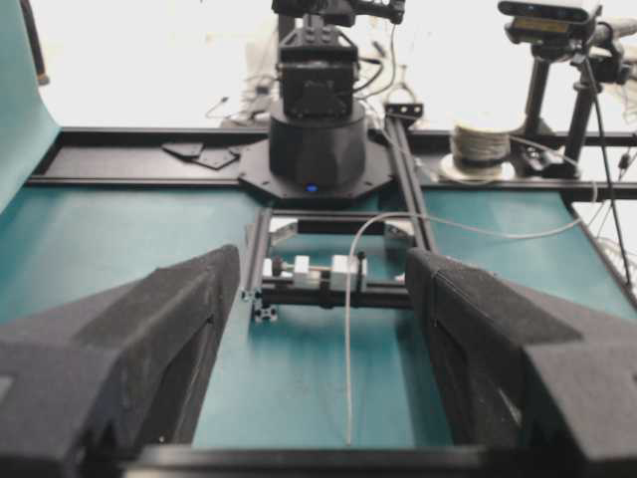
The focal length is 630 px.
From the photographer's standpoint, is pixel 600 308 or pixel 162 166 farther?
pixel 162 166

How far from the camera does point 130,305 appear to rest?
11.7cm

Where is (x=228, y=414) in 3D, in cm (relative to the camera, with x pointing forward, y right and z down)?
(48.8, -6.1, 13.9)

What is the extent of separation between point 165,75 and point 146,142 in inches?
14.41

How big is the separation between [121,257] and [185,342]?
56.1cm

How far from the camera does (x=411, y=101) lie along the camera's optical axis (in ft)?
3.56

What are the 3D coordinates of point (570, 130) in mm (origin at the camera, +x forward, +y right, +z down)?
(852, 355, -140)

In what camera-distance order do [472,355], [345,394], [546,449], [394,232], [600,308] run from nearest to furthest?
[546,449], [472,355], [345,394], [600,308], [394,232]

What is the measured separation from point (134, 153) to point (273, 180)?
233mm

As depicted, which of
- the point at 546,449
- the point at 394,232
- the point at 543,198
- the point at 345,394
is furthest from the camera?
the point at 543,198

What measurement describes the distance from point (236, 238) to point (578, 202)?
434 millimetres

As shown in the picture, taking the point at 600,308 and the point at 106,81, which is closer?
the point at 600,308

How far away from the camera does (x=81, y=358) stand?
94 millimetres

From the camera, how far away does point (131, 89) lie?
1168 mm

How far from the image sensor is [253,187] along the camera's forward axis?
0.79 meters

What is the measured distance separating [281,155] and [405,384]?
1.183 feet

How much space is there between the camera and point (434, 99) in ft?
3.69

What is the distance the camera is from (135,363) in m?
0.11

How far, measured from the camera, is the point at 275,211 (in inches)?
27.62

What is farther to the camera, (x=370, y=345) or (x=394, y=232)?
(x=394, y=232)

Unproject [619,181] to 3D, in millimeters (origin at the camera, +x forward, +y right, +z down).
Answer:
(820, 405, -69)

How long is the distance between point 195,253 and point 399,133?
14.65 inches

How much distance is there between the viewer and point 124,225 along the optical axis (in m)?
0.73
